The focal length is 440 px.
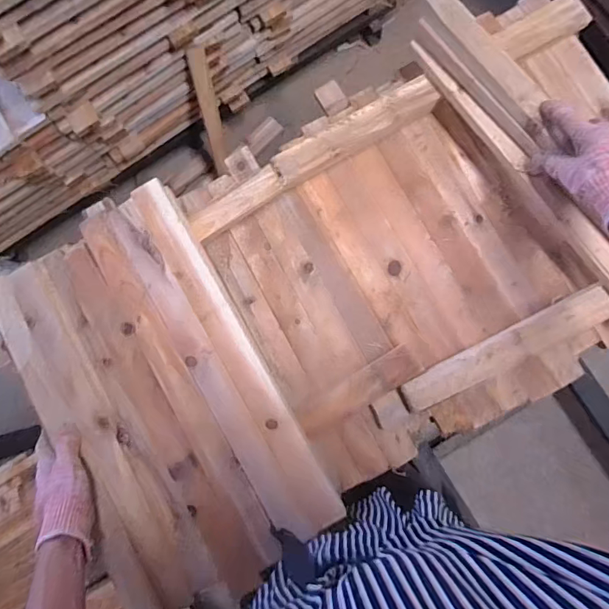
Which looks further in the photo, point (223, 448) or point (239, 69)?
point (239, 69)

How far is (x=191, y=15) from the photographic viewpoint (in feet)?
2.982

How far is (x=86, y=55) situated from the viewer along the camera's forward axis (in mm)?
875

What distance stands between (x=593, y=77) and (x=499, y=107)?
198 mm

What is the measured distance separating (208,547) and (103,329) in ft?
1.015

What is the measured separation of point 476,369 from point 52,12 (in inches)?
36.97

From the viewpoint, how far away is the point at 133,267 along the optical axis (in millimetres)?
586

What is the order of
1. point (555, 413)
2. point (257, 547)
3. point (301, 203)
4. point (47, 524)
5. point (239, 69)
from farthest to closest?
point (555, 413)
point (239, 69)
point (301, 203)
point (257, 547)
point (47, 524)

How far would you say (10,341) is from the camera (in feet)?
1.962

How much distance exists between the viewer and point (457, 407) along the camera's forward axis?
2.050 ft

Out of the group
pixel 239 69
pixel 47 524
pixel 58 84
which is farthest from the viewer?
pixel 239 69

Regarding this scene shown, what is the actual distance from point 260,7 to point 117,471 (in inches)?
40.92

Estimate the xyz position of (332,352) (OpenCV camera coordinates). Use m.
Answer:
(0.039, 0.067, 0.635)

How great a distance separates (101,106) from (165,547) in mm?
939

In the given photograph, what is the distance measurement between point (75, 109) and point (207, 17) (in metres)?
0.368

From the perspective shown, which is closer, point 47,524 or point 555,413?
point 47,524

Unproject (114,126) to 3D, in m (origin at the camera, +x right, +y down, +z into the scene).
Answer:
(-0.481, -0.449, 1.067)

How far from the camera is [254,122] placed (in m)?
1.391

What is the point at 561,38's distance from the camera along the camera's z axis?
24.86 inches

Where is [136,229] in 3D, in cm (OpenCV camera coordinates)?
(-23.0, -10.3, 58.7)

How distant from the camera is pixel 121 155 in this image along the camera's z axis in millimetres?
1186

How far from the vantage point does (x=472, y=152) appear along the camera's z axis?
64.2 cm
